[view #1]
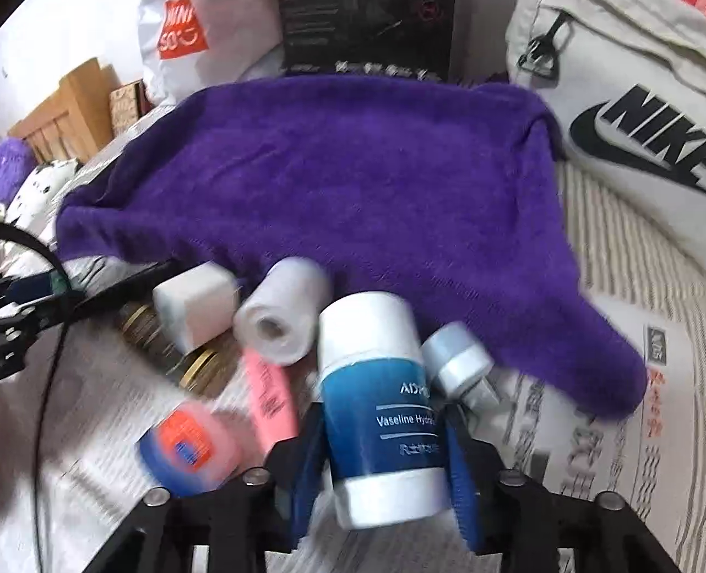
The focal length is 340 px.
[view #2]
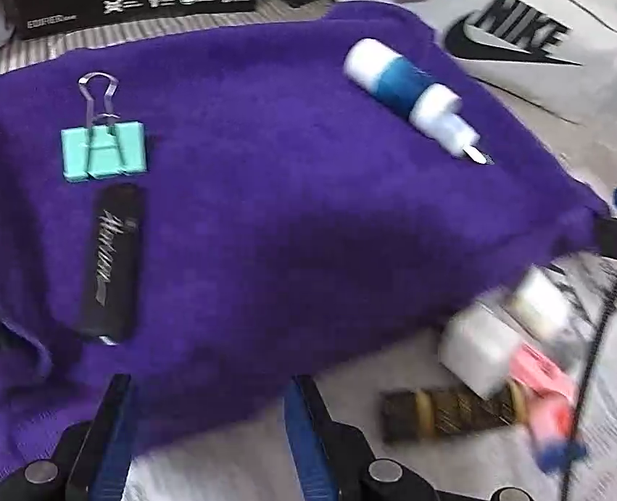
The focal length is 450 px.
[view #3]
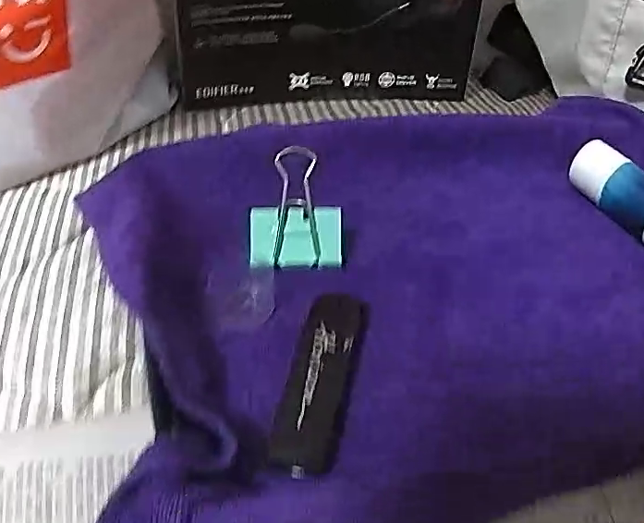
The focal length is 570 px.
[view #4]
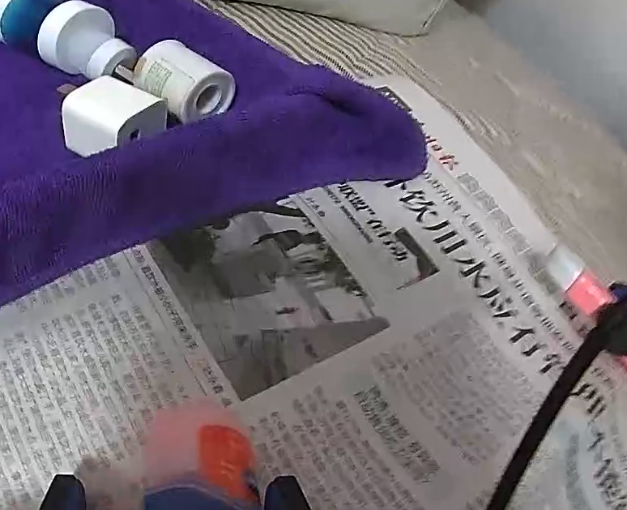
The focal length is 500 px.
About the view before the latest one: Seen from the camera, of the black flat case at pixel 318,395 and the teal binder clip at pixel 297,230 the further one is the teal binder clip.
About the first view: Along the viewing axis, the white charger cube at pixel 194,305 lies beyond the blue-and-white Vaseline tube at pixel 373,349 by 2cm.
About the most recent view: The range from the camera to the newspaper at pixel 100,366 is 13cm.
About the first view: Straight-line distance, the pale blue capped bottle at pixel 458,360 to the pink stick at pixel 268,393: 7cm.
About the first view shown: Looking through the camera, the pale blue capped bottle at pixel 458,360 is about 11cm away.
